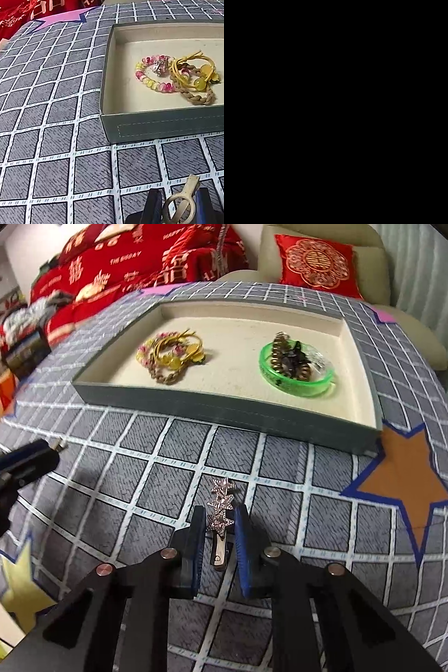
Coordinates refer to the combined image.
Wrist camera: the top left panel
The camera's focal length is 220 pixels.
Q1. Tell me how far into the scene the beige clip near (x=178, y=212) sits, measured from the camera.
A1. 113 millimeters

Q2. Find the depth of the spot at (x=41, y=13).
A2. 911 millimeters

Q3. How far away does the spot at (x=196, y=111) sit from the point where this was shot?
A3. 170 millimeters

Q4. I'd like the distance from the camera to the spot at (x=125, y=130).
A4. 188 millimeters

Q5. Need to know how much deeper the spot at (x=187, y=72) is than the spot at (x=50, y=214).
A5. 88 millimeters

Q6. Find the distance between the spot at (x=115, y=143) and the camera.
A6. 200 millimeters

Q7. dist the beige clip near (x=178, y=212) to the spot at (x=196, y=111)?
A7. 87 millimeters

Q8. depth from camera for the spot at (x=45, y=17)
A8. 587 millimeters

